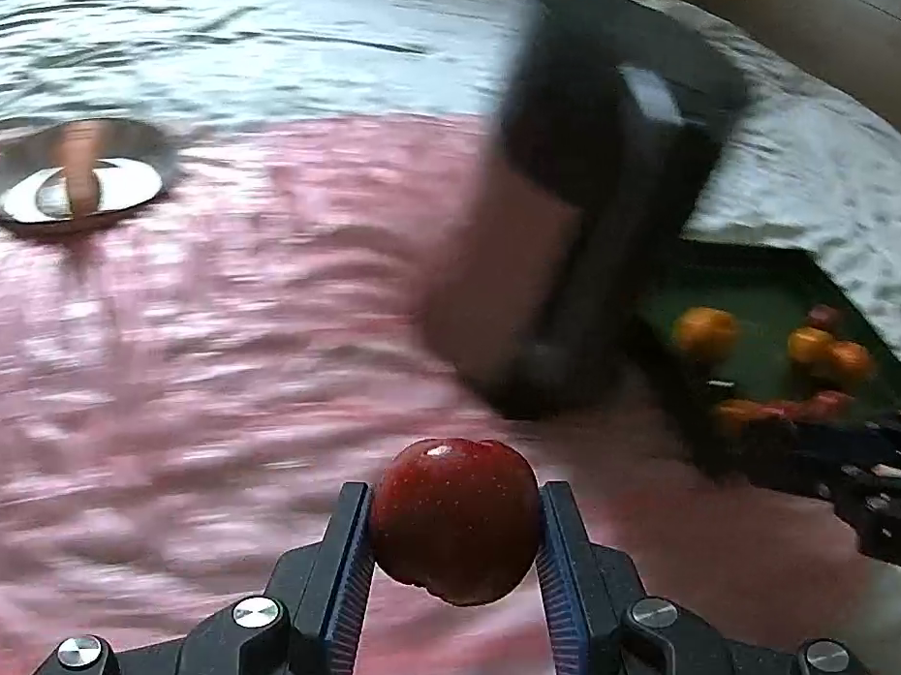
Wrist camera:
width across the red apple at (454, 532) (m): 0.032
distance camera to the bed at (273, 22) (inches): 32.9
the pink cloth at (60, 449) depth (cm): 24.7
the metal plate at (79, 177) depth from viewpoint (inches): 14.5
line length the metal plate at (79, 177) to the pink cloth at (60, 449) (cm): 22.9
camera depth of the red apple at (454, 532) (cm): 10.0
